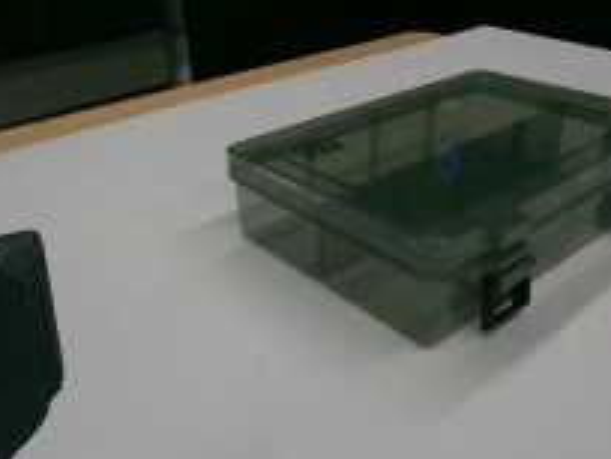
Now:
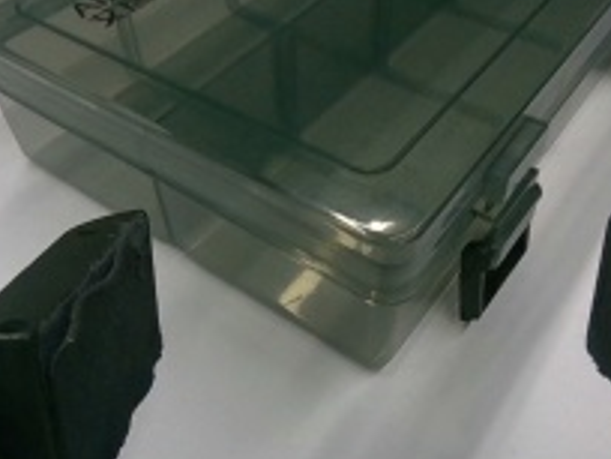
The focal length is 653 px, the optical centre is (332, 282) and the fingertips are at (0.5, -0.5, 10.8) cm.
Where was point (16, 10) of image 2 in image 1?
[264, 150]
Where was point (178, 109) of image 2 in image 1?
[341, 192]
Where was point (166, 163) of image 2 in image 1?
[330, 218]
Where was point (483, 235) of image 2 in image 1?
[494, 270]
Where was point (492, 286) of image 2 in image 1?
[503, 316]
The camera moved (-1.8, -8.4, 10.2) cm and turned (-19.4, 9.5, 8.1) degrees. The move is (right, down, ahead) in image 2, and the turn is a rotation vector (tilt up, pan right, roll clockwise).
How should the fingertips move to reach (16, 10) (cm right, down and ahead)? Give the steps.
In image 1: (264, 150)
Lens distortion: small
With the camera's turn undone = (264, 150) rotated by (19.4, -9.5, -8.1) degrees = (94, -96)
Parallax in y = -96 − 10 = -106 px
Pixels from centre = -96 − 282 = -378 px
Depth = (focal length × move down − pixels from centre × move ahead) / parallax = (653 × (-8.4) − (-378) × 10.2) / (-106) = (-5485.2 − (-3855.6)) / (-106) = -1629.6 / (-106) = 15.4 cm
Right of the camera = (x − centre x) × depth / focal length = (16 − 332) × 15.4 / 653 = -7.5 cm
Down from the camera = (y − centre y) × depth / focal length = (10 − 282) × 15.4 / 653 = -6.4 cm
From the fingertips = (right, down, depth) − fingertips = (-7.5, -6.4, 15.4) − (0.5, -0.5, 10.8) = (-8.0, -5.9, 4.6) cm
If I closed now, would that point be between the fingertips? no
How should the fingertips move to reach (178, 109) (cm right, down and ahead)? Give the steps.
In image 1: (341, 192)
Lens distortion: small
With the camera's turn undone = (341, 192) rotated by (19.4, -9.5, -8.1) degrees = (194, -49)
Parallax in y = -49 − 109 = -158 px
Pixels from centre = -49 − 282 = -331 px
Depth = (focal length × move down − pixels from centre × move ahead) / parallax = (653 × (-8.4) − (-331) × 10.2) / (-158) = (-5485.2 − (-3376.2)) / (-158) = -2109 / (-158) = 13.3 cm
Right of the camera = (x − centre x) × depth / focal length = (178 − 332) × 13.3 / 653 = -3.1 cm
Down from the camera = (y − centre y) × depth / focal length = (109 − 282) × 13.3 / 653 = -3.5 cm
From the fingertips = (right, down, depth) − fingertips = (-3.1, -3.5, 13.3) − (0.5, -0.5, 10.8) = (-3.6, -3.0, 2.5) cm
If I closed now, would that point be between the fingertips? no
